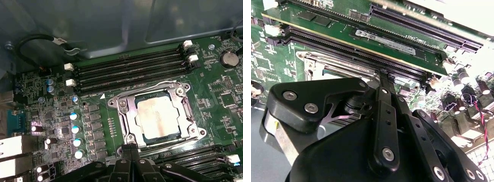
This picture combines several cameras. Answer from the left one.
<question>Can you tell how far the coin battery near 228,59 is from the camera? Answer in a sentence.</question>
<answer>Along the camera's viewing axis, the coin battery near 228,59 is 7.5 inches out.</answer>
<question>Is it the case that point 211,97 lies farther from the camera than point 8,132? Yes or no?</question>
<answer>yes</answer>
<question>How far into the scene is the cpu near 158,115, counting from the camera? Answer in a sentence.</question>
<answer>In camera coordinates, the cpu near 158,115 has a depth of 6.6 inches.</answer>
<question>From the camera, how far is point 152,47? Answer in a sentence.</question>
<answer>Along the camera's viewing axis, point 152,47 is 7.9 inches out.</answer>
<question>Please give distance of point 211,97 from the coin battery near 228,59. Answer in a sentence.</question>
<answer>Measured in 3D, the distance from point 211,97 to the coin battery near 228,59 is 2.2 inches.</answer>
